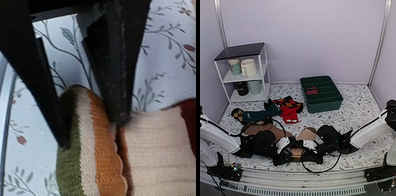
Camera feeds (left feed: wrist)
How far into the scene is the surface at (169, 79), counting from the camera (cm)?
14.3 cm.
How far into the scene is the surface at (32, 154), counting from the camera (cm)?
12.6 cm.
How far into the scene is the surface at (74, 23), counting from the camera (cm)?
18.6 cm.
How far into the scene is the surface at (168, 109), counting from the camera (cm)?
13.1 cm.
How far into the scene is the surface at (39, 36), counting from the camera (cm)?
18.2 cm.
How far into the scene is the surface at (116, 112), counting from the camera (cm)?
10.4 cm.
